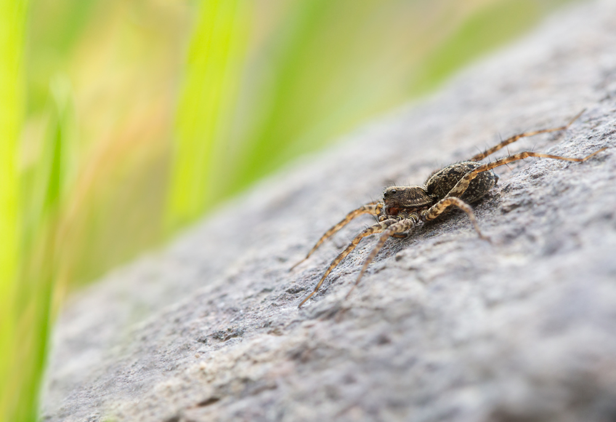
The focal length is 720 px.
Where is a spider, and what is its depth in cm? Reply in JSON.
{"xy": [429, 201], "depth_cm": 4.2}
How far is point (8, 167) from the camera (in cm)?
4.2
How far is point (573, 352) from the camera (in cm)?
2.6
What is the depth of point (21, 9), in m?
0.042
